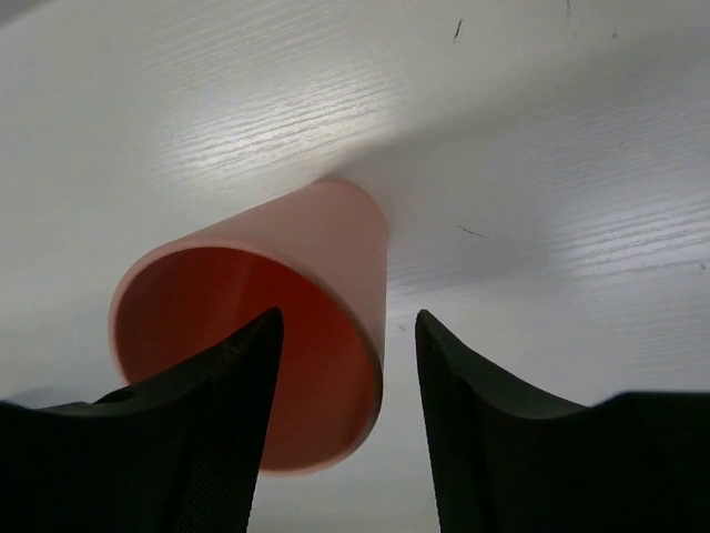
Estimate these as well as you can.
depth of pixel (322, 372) 181mm
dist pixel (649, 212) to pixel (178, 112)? 251mm
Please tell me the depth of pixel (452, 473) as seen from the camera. 81mm
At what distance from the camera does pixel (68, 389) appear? 334mm
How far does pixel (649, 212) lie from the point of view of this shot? 215mm
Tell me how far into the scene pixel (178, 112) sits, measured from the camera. 235mm
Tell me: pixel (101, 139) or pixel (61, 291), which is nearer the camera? pixel (101, 139)
